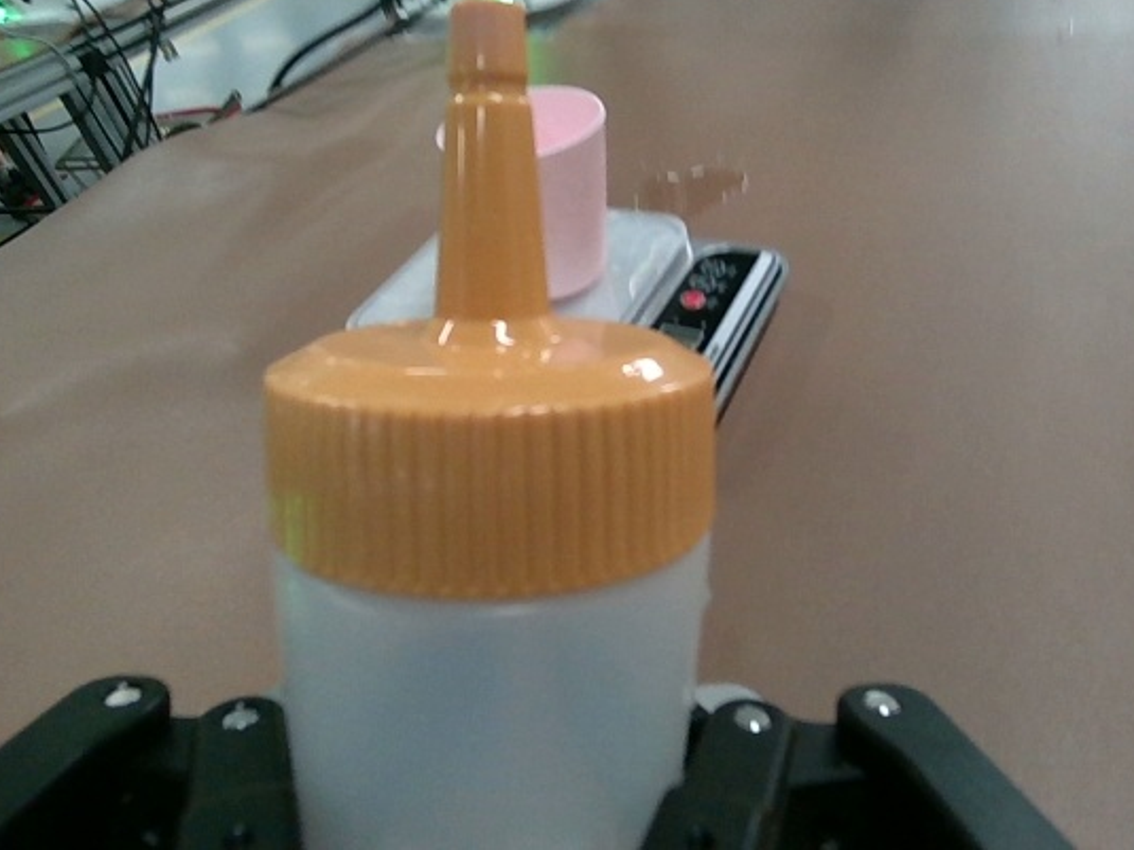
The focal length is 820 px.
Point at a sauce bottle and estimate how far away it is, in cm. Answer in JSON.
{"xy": [488, 535], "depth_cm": 7.3}
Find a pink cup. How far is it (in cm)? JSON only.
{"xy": [577, 200], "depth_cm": 36.9}
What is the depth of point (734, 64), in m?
0.691
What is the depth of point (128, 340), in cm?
51.8
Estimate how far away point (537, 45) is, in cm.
81.1
